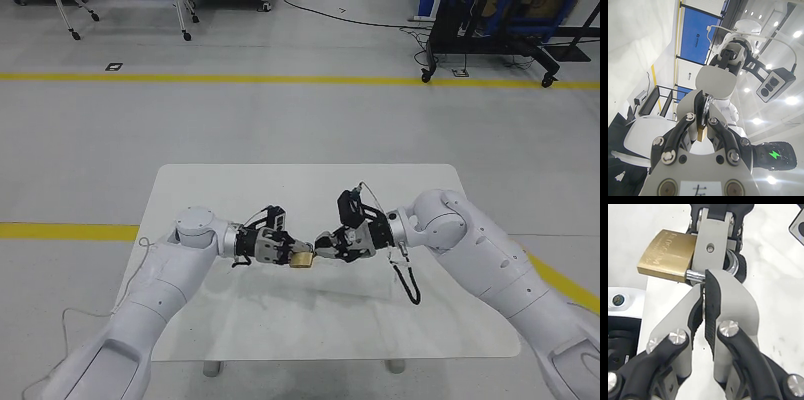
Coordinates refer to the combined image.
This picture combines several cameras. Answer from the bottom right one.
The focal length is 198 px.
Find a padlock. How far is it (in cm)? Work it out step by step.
Pixel: (665, 258)
Opposite edges: (645, 249), (691, 259)
Apparent span = sqrt((691 - 645)^2 + (259 - 249)^2) = 47 px
Physical span ≈ 3.5 cm
Distance = focal length * physical span / apparent span = 198 * 3.5 / 47 = 14.7 cm
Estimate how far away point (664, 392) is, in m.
0.081
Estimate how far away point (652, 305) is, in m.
0.380
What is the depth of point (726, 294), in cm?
9.8
